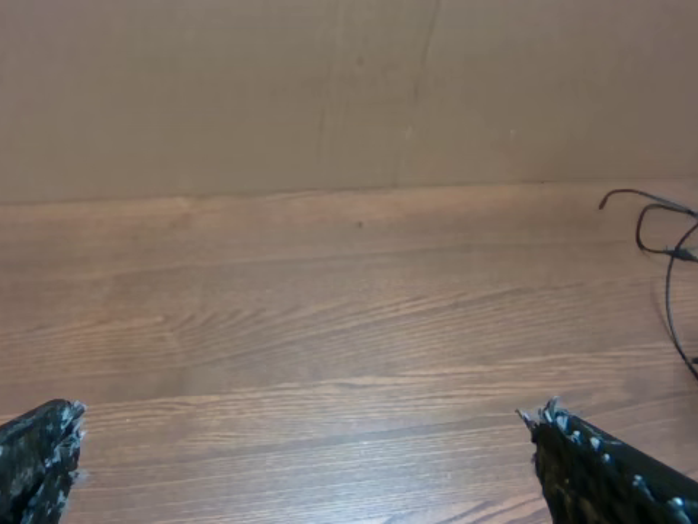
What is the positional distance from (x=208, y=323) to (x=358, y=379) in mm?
214

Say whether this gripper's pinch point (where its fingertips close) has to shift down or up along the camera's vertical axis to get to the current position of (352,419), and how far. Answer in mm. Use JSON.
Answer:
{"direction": "down", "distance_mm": 154}

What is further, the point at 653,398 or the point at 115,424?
the point at 653,398

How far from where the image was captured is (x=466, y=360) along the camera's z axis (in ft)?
2.113

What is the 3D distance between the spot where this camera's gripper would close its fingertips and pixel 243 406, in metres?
0.495

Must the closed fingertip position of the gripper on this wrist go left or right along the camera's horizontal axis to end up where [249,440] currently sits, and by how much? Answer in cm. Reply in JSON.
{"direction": "left", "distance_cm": 10.6}

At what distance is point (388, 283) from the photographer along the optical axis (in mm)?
722

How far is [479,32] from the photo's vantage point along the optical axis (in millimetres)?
713

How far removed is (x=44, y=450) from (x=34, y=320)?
2.084 ft

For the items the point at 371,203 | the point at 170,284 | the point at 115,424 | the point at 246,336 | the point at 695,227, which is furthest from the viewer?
the point at 695,227

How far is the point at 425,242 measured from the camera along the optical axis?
79.4cm

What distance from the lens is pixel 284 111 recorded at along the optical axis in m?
0.734

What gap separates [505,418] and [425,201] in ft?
1.353

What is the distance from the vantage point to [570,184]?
0.963m

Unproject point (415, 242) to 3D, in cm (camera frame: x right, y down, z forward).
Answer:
(10.8, -3.2, 79.1)

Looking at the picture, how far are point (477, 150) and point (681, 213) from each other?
418 mm

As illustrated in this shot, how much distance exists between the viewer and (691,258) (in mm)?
849

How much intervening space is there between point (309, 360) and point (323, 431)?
0.096 metres

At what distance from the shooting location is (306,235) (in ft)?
2.530

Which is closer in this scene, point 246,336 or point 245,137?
point 246,336

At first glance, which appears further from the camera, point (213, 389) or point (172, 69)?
point (172, 69)

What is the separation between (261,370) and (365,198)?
0.390 metres

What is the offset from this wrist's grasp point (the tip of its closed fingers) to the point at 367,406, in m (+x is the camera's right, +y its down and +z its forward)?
(0.029, 0.142, 0.483)

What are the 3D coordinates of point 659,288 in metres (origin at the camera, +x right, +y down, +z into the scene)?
(0.493, 0.043, 0.785)

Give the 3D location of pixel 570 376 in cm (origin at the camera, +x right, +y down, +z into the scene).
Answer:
(29.4, 15.2, 64.8)

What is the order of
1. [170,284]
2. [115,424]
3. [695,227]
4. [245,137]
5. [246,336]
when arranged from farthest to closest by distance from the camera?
[695,227] > [245,137] > [170,284] > [246,336] > [115,424]

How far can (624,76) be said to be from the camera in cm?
82.3
